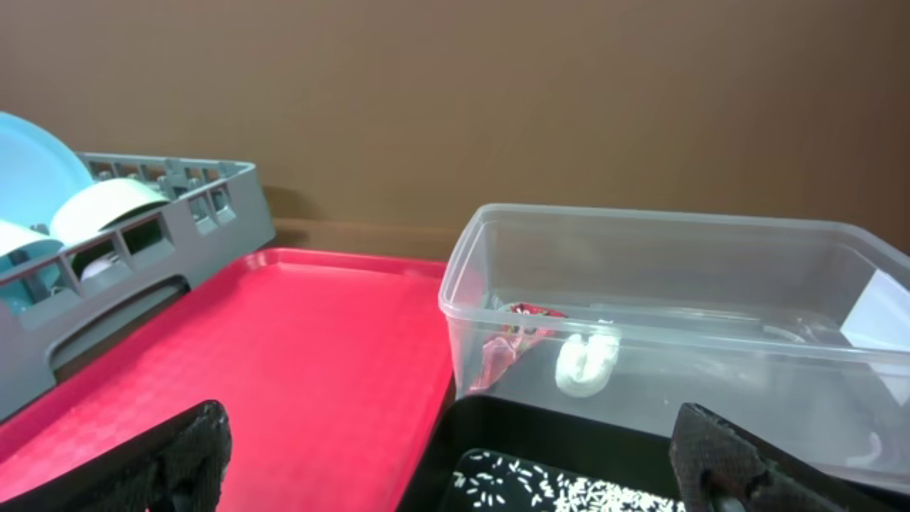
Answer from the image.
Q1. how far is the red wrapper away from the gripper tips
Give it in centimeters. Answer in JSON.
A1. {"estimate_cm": 19}

